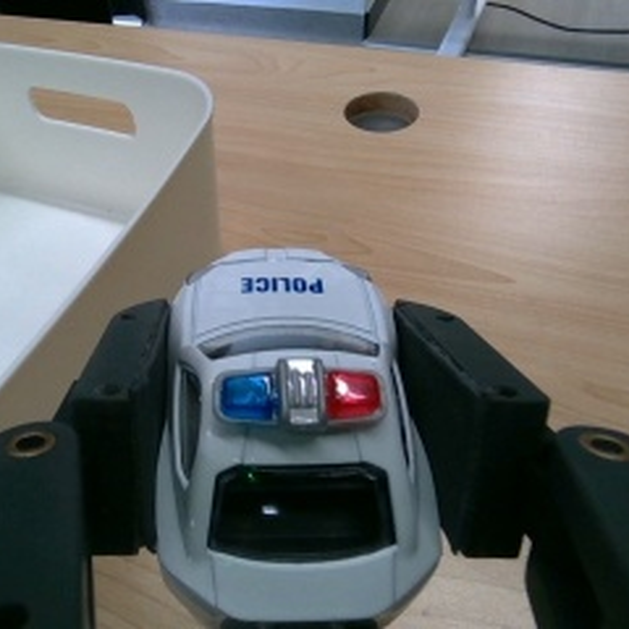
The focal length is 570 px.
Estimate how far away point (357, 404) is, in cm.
7.9
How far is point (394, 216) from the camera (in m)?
0.321
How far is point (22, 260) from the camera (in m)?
0.328
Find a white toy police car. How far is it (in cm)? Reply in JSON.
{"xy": [300, 543], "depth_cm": 7.3}
